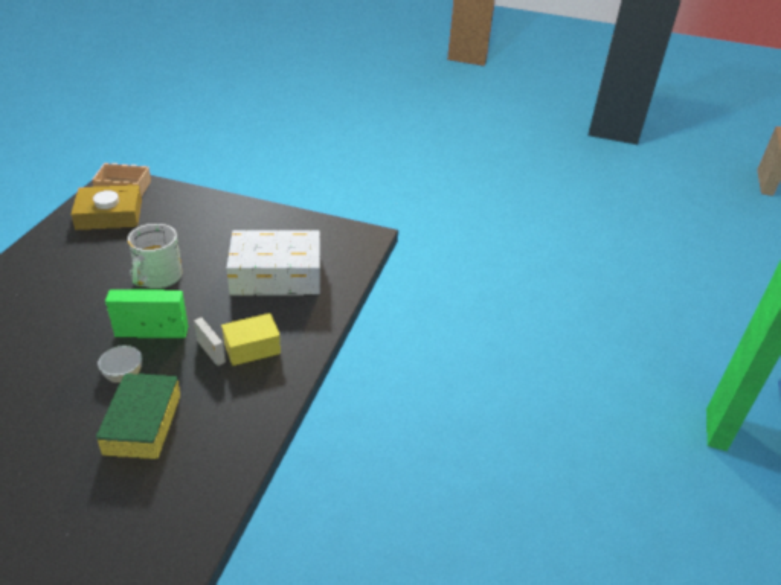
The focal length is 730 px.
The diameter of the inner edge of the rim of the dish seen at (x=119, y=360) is 5.2 cm.
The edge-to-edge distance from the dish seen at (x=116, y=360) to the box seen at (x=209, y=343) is 8.2 cm.
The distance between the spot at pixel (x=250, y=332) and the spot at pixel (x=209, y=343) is 5.8 cm.
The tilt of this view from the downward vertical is 50°.
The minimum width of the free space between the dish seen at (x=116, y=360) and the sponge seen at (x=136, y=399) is 1.4 cm.
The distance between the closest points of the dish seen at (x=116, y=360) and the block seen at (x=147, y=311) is 3.9 cm.
